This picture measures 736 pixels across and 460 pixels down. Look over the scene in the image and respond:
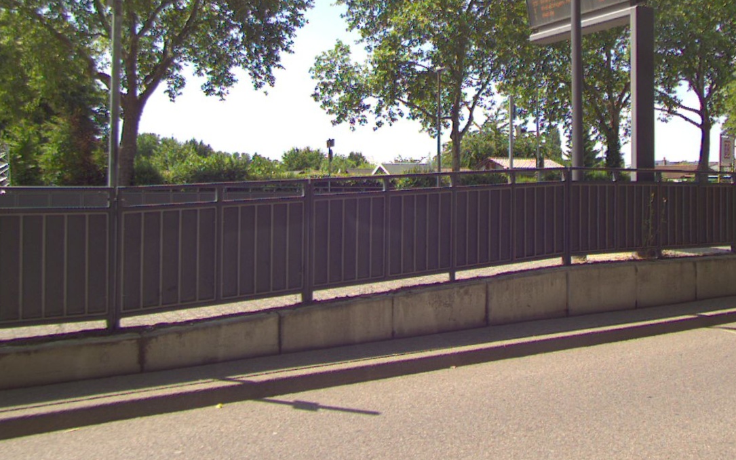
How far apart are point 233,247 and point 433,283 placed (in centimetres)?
175

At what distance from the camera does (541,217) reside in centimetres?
652

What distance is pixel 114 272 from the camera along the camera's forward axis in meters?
4.56

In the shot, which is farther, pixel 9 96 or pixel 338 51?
pixel 338 51

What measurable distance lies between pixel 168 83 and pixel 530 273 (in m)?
27.8

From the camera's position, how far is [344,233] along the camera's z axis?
5408mm

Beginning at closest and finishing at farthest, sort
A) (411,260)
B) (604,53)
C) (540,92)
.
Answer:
1. (411,260)
2. (604,53)
3. (540,92)

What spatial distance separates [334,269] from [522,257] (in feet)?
7.00

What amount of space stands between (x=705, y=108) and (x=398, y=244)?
51.2 m

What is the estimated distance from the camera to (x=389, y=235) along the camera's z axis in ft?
18.6

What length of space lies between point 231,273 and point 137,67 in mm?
28830

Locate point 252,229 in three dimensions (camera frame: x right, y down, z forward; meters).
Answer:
(-0.87, -0.01, 5.03)

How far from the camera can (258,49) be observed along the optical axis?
103 ft

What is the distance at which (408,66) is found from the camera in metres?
33.8

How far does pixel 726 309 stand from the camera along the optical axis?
705 cm

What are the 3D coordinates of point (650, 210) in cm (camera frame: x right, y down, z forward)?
(308, -21, 728)

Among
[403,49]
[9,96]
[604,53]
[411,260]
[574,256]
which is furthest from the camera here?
[604,53]

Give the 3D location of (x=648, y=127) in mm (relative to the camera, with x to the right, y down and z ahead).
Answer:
(3175, -1114, 7496)

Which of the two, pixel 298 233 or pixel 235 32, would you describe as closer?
pixel 298 233

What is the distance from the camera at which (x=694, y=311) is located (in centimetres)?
680

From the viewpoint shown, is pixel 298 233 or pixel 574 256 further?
pixel 574 256

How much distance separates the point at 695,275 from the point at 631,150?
1548 mm

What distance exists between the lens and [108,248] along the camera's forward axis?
14.8 ft
